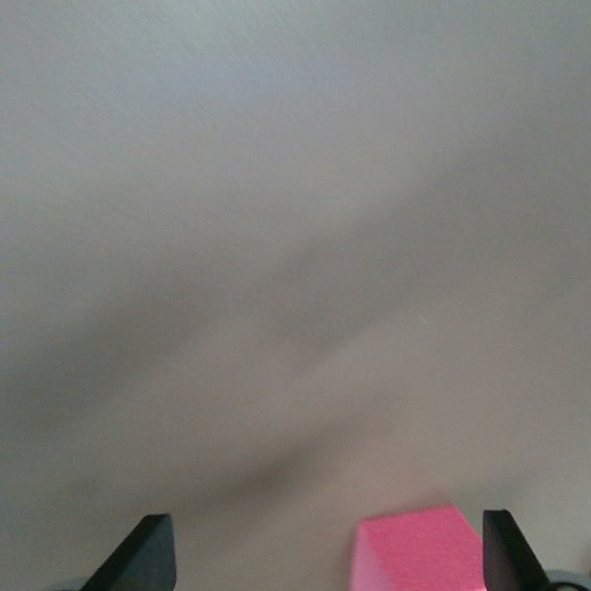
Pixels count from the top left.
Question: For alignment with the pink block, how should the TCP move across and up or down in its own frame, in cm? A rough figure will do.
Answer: right by 4, then down by 7

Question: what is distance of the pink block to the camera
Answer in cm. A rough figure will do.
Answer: 25

